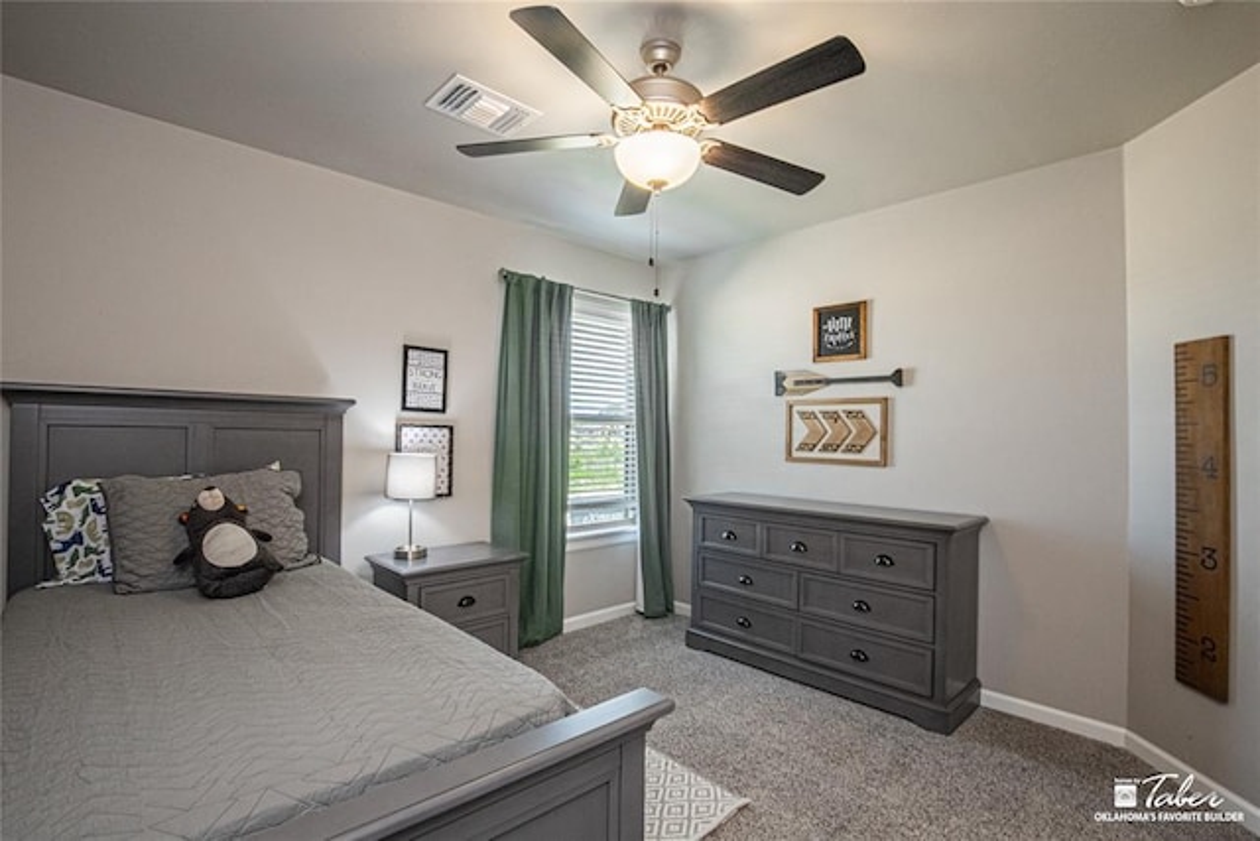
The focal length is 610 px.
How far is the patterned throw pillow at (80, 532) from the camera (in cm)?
216.4
